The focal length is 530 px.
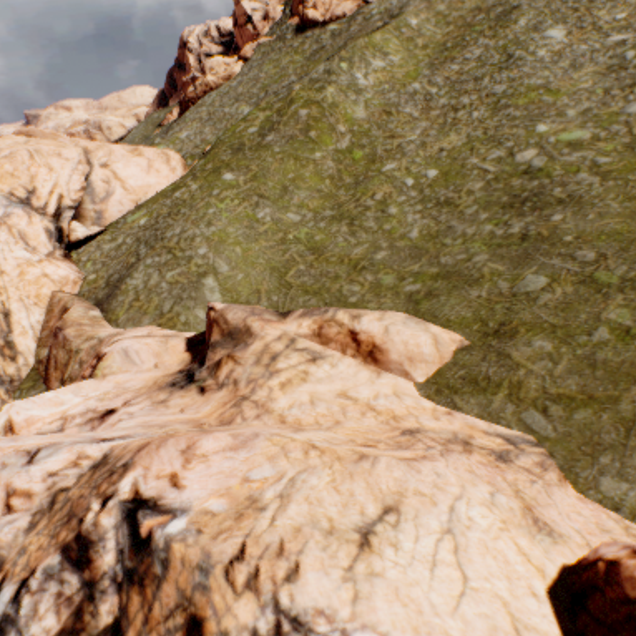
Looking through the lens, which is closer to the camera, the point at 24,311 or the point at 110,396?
the point at 110,396

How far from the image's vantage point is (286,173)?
1510 inches

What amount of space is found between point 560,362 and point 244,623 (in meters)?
13.7

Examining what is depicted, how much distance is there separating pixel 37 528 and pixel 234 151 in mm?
35066

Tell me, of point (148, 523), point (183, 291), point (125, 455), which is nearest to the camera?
point (148, 523)

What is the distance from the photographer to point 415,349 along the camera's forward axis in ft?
67.1

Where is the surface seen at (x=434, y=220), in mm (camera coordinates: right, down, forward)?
(6512, -5654, 30888)

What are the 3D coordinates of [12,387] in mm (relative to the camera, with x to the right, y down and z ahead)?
(-17640, 3990, 29291)

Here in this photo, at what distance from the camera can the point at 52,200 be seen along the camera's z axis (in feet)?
122

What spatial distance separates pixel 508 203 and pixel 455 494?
2188cm

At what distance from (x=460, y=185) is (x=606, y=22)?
22666mm

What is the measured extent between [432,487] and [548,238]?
17.8 meters

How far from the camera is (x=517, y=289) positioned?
75.0 ft

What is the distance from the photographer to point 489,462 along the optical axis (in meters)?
14.5

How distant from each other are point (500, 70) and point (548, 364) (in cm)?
3192

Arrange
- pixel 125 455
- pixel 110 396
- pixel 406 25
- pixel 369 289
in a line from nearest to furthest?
pixel 125 455 → pixel 110 396 → pixel 369 289 → pixel 406 25

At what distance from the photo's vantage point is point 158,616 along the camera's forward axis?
934 centimetres

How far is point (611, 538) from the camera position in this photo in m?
12.7

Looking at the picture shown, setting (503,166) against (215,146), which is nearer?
(503,166)

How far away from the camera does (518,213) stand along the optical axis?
91.7 feet

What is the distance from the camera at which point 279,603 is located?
866 cm

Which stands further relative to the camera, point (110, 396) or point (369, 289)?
point (369, 289)

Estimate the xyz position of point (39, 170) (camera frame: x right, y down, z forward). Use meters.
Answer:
(-20.44, -10.83, 36.82)
